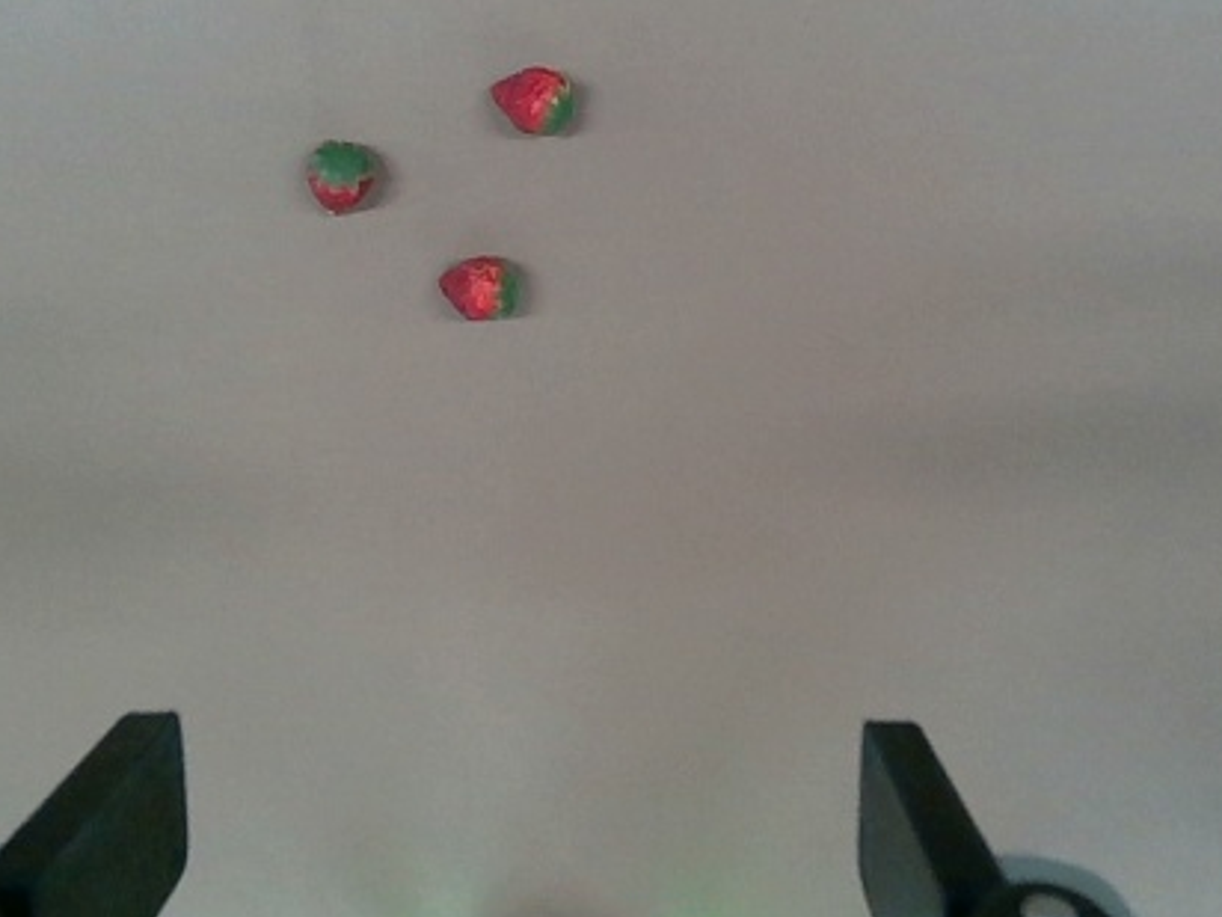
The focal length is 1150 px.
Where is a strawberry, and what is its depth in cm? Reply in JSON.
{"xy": [538, 99], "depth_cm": 53.5}
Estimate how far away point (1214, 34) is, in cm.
53.9
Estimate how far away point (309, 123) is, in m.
0.560
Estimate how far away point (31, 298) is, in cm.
58.6
